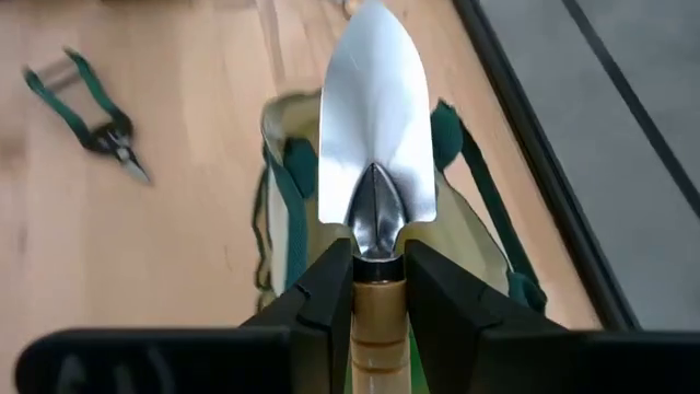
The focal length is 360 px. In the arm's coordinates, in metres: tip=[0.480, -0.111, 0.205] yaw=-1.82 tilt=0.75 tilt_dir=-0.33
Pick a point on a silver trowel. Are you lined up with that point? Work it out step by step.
Silver trowel: at (375, 153)
Where the gripper would land if lowered straight down: (383, 256)
Error right in the picture ≈ -0.004 m
Error up in the picture ≈ 0.026 m
Picture right, in the arm's axes = (cos(yaw), sin(yaw)) = (cos(-1.82), sin(-1.82)) = (-0.247, -0.969)
Picture up, in the arm's axes = (-sin(yaw), cos(yaw)) = (0.969, -0.247)
Move = error right · picture right + error up · picture up = -0.004 · (-0.247, -0.969) + 0.026 · (0.969, -0.247) = (0.026, -0.003) m
Goal = tip + move = (0.480, -0.111) + (0.026, -0.003) = (0.506, -0.114) m
Length of the move = √(0.026² + (-0.003)²) = 0.026 m
Lined up (within 0.02 m)? 0.026 ≥ 0.02, so no
